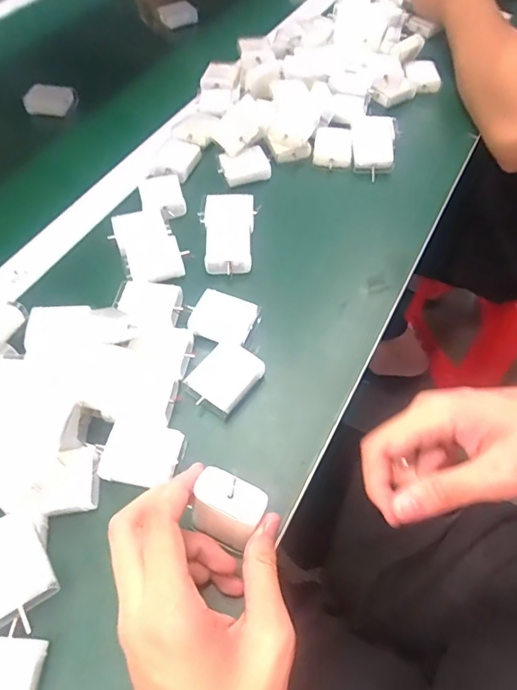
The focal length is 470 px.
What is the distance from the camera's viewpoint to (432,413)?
0.903 ft

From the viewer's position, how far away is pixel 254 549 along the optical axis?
0.848 feet

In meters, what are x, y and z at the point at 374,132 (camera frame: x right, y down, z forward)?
(0.130, -0.238, 0.531)

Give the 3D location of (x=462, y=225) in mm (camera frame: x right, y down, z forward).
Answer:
(315, -184, 722)

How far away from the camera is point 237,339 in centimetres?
38.4

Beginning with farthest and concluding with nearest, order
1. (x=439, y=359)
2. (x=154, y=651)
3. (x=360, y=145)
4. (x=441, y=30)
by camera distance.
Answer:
(x=439, y=359)
(x=441, y=30)
(x=360, y=145)
(x=154, y=651)

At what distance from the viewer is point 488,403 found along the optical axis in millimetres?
273

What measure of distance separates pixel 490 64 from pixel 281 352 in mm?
441

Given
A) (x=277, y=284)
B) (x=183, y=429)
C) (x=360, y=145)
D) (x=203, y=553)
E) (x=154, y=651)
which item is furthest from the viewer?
(x=360, y=145)

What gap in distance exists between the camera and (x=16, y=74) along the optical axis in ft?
6.116

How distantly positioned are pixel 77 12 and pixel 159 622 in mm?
2019

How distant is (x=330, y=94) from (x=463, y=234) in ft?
1.052

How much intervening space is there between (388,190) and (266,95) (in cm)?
19.4

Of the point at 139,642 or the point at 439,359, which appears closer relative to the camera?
the point at 139,642

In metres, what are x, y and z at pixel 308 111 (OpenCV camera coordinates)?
(0.056, -0.263, 0.534)

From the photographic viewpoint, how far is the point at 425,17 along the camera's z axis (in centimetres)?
70.0

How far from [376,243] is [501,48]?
299mm

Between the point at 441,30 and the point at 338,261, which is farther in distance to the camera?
the point at 441,30

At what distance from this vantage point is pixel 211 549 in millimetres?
275

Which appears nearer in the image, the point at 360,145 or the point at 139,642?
the point at 139,642

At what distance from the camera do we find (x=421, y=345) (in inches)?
43.59

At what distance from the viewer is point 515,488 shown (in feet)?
0.817

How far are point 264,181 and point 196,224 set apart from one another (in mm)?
97
